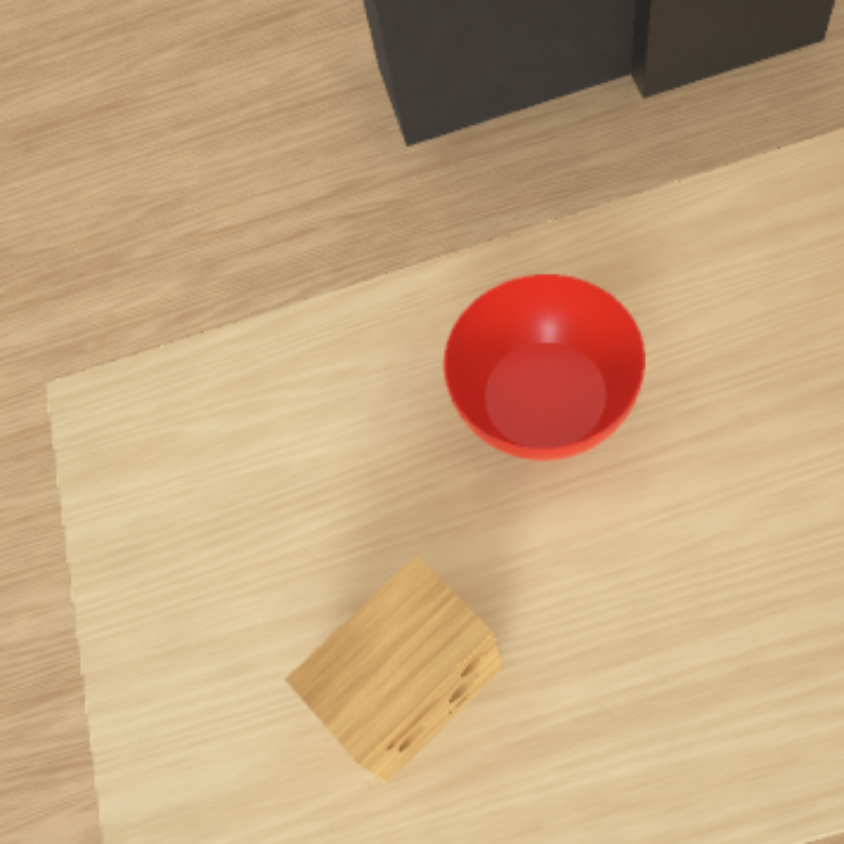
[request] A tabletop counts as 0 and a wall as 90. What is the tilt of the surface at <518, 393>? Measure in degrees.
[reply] 0
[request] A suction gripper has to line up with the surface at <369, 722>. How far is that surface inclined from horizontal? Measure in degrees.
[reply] 0
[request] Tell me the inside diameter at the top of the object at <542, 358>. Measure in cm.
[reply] 14.7
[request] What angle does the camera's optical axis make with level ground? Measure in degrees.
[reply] 64
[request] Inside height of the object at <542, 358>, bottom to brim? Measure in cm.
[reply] 6.1
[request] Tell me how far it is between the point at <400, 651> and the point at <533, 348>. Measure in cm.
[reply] 30.5
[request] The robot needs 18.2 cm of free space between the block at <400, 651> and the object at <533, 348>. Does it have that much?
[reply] No
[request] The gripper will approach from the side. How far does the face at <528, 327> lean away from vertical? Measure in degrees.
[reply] 37
